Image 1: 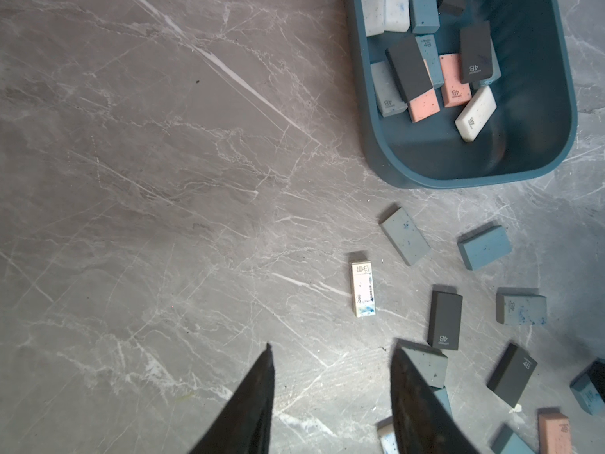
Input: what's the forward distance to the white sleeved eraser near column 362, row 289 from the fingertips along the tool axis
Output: 10.8 cm.
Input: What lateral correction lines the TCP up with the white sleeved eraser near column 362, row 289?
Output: Close to 2.4 cm to the right.
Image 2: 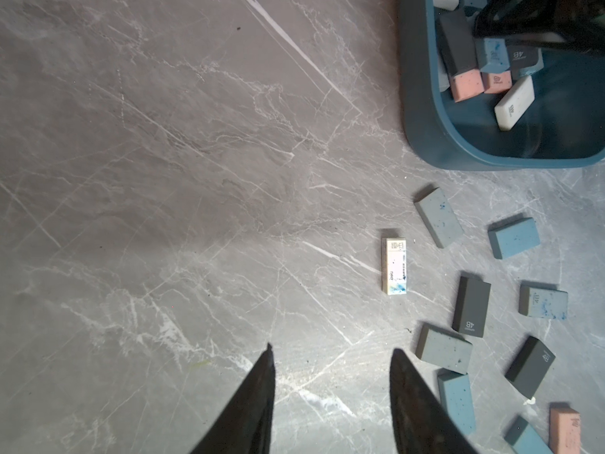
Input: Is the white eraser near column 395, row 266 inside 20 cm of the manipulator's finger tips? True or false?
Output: True.
